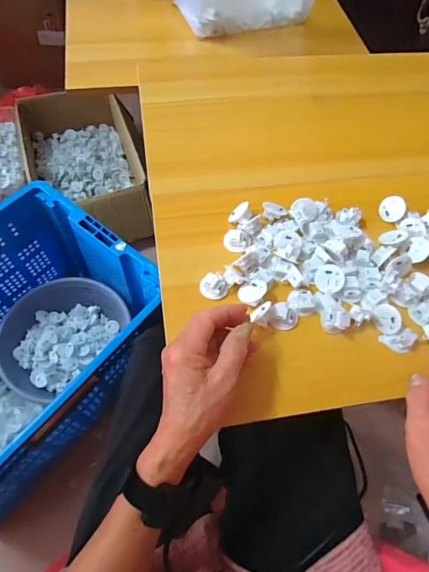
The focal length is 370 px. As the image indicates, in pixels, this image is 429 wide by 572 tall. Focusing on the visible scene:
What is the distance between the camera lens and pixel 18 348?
850 mm

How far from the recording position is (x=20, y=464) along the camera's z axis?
64.9cm

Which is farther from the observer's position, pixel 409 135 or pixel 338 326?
pixel 409 135

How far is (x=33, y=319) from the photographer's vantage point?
90.3 centimetres

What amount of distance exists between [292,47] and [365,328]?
63.4cm

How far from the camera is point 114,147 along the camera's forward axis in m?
1.224

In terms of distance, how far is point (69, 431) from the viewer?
746 mm

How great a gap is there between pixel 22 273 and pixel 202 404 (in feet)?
2.521

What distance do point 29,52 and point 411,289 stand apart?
1.481 meters

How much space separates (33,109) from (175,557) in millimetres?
1250

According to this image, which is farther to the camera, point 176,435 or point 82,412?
point 82,412

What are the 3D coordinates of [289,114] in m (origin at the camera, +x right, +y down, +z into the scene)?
(0.132, -0.303, 0.654)

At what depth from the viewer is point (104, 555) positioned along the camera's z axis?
1.023 feet

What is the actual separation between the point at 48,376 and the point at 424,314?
0.771 meters

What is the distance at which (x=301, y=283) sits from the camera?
42.4 centimetres

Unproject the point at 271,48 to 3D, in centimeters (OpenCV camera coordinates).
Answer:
(11.7, -48.4, 75.8)

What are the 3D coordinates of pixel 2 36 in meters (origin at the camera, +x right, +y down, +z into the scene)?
(-0.707, -0.833, 1.241)

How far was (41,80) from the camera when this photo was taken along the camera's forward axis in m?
1.367

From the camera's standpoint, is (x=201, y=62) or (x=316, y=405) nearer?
(x=316, y=405)

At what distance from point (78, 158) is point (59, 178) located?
0.097 meters

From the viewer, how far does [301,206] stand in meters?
0.467

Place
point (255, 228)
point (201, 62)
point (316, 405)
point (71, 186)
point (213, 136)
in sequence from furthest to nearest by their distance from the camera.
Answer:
1. point (71, 186)
2. point (201, 62)
3. point (213, 136)
4. point (255, 228)
5. point (316, 405)

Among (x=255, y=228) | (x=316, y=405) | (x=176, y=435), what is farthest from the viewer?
(x=255, y=228)
